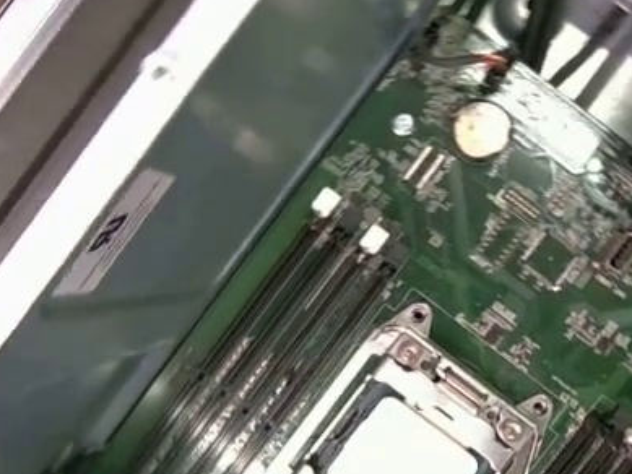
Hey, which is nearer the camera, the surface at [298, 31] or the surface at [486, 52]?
the surface at [298, 31]
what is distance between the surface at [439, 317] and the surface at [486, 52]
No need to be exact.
10 cm
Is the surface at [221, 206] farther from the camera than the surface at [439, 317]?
no
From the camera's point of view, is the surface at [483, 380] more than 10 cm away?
yes
